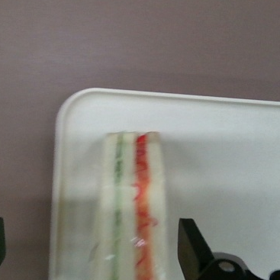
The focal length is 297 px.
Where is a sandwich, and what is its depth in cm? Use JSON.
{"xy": [129, 224], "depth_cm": 20.5}
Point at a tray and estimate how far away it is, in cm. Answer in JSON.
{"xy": [266, 178], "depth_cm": 28.3}
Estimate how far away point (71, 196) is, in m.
0.281
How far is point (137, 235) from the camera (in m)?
0.201
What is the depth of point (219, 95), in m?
0.277
